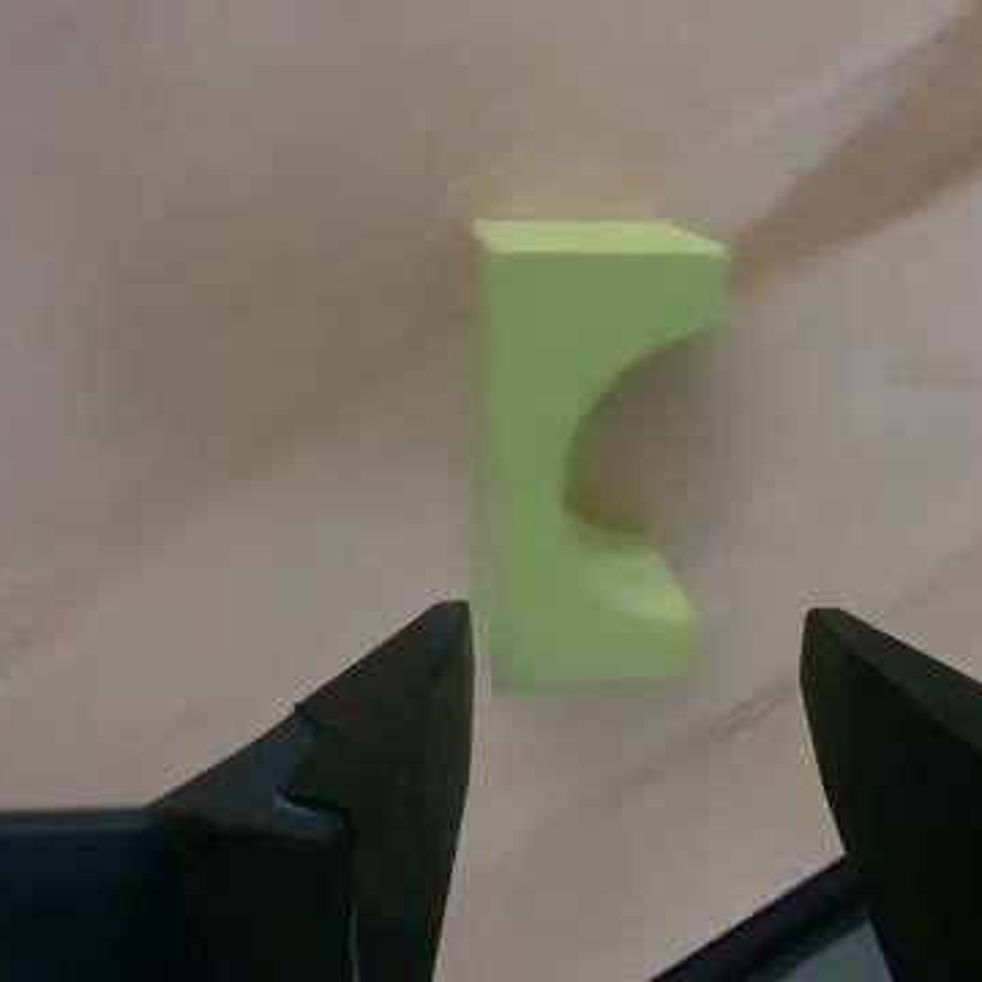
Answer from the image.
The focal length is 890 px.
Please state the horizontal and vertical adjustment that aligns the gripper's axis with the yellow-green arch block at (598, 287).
0.8 centimeters left; 4.3 centimeters up.
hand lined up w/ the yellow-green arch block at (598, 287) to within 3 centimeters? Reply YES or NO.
NO.
